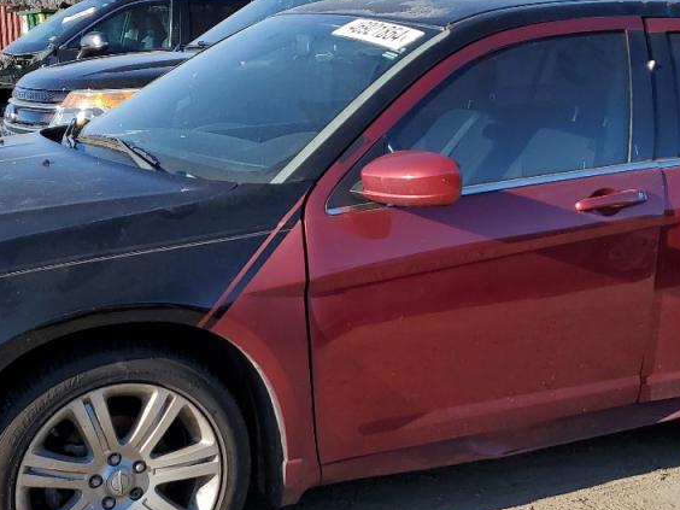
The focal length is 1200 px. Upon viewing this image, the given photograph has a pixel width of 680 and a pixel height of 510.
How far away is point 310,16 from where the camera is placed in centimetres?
459

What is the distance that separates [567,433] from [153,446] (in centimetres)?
146

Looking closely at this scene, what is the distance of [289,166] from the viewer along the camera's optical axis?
3596 mm

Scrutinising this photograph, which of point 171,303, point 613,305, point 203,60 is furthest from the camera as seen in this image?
point 203,60

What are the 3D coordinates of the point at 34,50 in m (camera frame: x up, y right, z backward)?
(1.94, -2.91, -11.55)

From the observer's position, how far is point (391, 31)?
4.06 meters

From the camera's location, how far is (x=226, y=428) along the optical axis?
3.39 m

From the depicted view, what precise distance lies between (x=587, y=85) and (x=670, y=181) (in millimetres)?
427

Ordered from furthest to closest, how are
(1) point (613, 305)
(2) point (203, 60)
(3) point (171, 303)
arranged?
1. (2) point (203, 60)
2. (1) point (613, 305)
3. (3) point (171, 303)

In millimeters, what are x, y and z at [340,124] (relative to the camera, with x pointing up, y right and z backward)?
(394, 2, -3673)

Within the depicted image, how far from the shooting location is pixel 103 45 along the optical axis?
1071cm

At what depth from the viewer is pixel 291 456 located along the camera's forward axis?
11.5 ft

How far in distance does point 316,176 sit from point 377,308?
1.40 feet

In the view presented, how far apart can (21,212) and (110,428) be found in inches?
25.9

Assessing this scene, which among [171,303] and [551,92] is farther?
[551,92]

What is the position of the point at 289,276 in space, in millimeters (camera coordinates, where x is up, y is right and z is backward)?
(-63, -142, -3410)

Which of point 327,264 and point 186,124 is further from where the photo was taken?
point 186,124

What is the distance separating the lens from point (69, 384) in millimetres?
3186

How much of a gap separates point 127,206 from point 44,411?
628 mm

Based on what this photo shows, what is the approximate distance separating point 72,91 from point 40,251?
5771 mm

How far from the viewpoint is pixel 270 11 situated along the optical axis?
8.79m

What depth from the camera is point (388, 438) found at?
365 centimetres

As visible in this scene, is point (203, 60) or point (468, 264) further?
point (203, 60)
